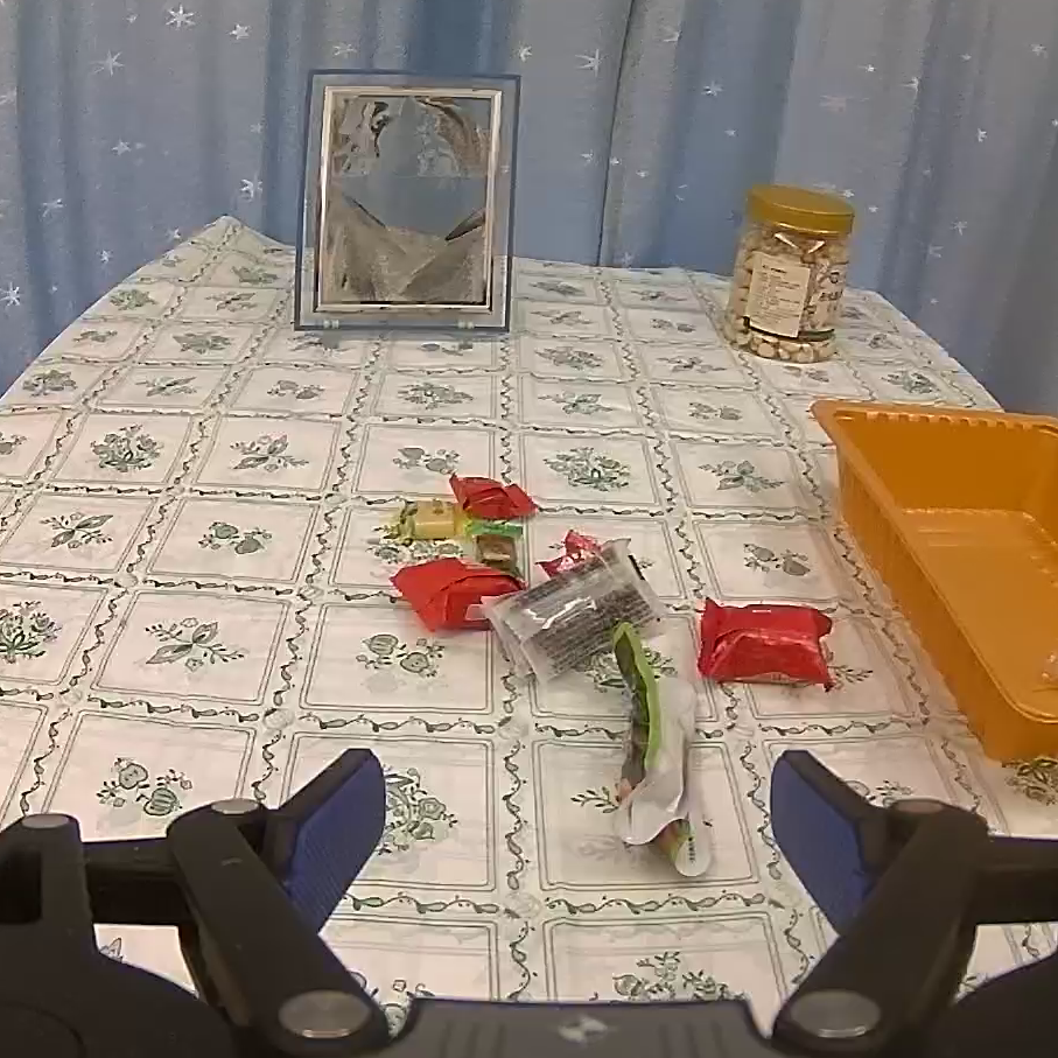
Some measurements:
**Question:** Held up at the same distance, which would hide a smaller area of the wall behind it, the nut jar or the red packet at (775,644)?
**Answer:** the red packet

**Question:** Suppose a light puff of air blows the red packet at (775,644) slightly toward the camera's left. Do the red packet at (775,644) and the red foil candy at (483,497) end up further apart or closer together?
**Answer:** closer together

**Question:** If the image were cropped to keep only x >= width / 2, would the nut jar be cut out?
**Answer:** no

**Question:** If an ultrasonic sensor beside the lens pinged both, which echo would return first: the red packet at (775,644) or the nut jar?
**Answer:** the red packet

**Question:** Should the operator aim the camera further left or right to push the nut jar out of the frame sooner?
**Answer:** left

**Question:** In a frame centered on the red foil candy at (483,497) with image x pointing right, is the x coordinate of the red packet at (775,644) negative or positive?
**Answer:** positive

